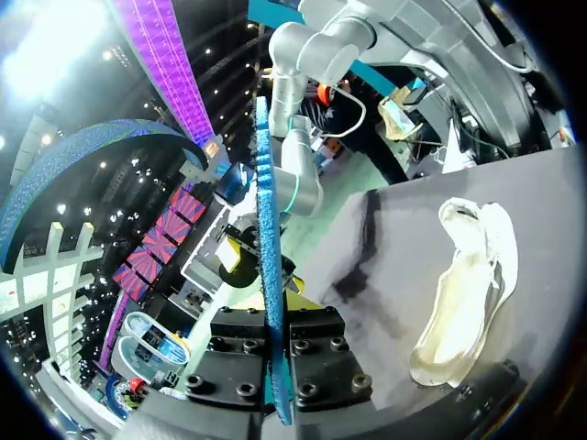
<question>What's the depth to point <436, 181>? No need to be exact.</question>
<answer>0.4 m from the camera.</answer>
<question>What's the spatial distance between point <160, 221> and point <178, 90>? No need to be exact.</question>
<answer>Roughly 4.2 m in a straight line.</answer>
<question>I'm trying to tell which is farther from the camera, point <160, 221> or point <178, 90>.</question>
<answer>It would be point <160, 221>.</answer>
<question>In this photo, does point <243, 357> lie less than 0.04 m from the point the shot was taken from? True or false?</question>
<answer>false</answer>
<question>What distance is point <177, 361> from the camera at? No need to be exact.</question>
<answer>Around 3.5 m.</answer>
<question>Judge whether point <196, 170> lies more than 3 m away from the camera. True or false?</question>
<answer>true</answer>
